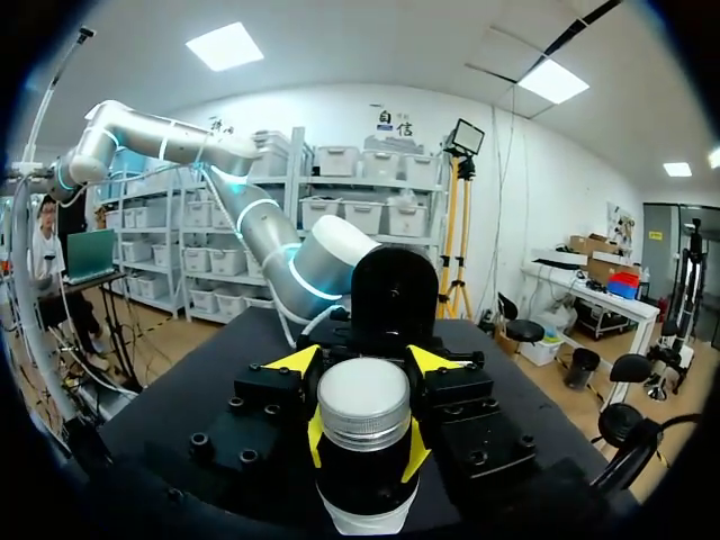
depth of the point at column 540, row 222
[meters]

Around 2.285m

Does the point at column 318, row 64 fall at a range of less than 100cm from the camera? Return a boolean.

False

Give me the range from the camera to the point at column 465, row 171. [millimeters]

Around 1715mm

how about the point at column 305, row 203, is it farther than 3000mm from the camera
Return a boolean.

False

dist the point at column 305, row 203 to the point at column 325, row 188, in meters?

Around 0.530m

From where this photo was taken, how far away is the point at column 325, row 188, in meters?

Around 2.102m

